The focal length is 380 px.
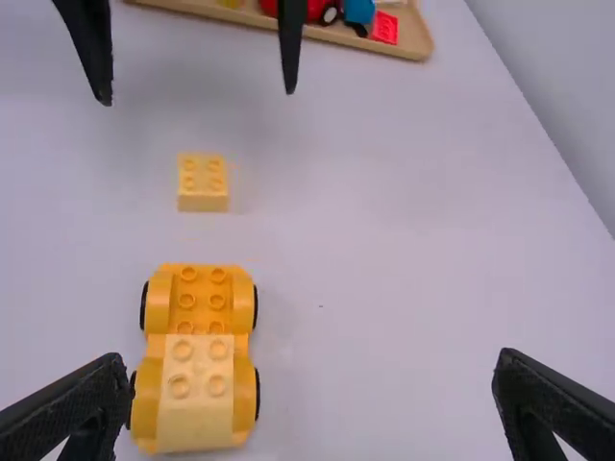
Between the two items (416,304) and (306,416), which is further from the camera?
(416,304)

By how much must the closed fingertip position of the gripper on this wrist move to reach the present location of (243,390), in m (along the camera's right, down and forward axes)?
(-0.032, 0.039, 0.084)

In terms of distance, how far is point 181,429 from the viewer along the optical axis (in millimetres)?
160

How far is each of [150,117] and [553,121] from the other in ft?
1.55

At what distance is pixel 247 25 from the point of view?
399 millimetres

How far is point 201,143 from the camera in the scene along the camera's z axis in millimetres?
293

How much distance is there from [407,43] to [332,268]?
34.7 centimetres

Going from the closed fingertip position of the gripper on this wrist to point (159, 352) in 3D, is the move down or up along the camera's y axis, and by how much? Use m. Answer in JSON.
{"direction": "down", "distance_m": 0.023}

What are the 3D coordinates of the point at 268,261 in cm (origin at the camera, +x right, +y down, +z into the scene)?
(-2.7, 1.8, 25.4)

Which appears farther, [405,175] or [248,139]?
[405,175]

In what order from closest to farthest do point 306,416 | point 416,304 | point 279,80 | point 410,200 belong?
point 306,416 < point 416,304 < point 410,200 < point 279,80

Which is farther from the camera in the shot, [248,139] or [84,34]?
[248,139]

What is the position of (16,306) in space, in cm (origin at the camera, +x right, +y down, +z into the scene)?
(-15.5, 3.8, 19.8)

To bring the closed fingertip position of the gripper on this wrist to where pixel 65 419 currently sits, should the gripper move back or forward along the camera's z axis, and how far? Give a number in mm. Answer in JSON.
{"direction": "back", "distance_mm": 23}

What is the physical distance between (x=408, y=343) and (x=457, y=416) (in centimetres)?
5.1

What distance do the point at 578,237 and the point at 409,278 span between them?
205 mm

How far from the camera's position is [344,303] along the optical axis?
0.25 meters

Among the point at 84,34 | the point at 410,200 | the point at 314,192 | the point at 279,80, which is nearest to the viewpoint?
the point at 84,34

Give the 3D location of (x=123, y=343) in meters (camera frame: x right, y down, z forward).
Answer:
(-0.100, 0.059, 0.203)

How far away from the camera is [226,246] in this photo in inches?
9.89

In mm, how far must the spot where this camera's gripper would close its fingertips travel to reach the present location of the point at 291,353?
135

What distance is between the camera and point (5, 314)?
19.5 centimetres

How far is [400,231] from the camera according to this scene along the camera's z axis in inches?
11.80

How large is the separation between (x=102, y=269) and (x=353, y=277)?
0.16 meters

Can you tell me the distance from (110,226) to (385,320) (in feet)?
0.62

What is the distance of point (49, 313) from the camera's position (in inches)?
7.91

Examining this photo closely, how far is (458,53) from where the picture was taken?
0.50 meters
